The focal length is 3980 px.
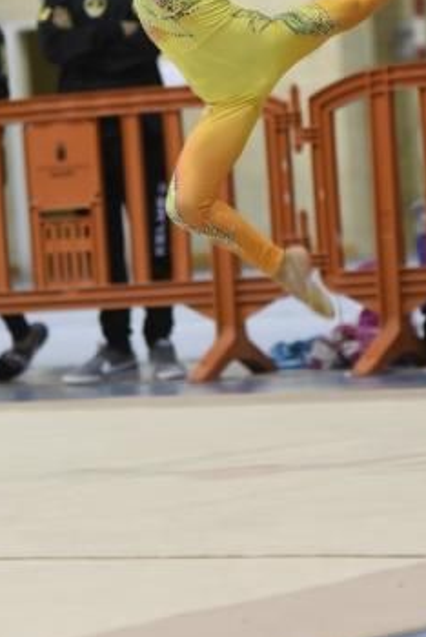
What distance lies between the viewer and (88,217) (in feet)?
57.7

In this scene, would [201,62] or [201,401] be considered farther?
[201,401]

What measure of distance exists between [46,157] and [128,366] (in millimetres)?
1018

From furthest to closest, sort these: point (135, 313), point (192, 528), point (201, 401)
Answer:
point (135, 313)
point (201, 401)
point (192, 528)

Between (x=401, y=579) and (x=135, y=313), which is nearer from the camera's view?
(x=401, y=579)

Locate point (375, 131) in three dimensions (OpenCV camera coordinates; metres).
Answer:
(0.69, -0.79, 16.72)

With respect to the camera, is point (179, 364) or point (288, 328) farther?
point (288, 328)

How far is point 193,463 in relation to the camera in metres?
11.1

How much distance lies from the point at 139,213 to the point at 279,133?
28.6 inches

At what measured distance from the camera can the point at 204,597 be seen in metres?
7.28

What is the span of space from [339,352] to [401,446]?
566cm

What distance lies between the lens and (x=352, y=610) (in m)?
6.89

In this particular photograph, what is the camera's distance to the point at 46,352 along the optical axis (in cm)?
2118

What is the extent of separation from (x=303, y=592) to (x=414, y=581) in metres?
0.22

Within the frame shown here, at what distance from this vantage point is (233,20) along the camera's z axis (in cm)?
1211

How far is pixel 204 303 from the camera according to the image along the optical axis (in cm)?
1702

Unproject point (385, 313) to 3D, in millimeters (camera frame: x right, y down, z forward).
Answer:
(713, -19, 16491)

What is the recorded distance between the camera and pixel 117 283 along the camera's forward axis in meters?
17.4

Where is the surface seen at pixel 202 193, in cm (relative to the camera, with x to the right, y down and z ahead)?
(-3, -39, 1250)

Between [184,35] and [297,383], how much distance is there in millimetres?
3952

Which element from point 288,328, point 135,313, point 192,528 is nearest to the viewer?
point 192,528

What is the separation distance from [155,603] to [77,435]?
5.63 metres

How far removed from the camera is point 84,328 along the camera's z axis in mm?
24788
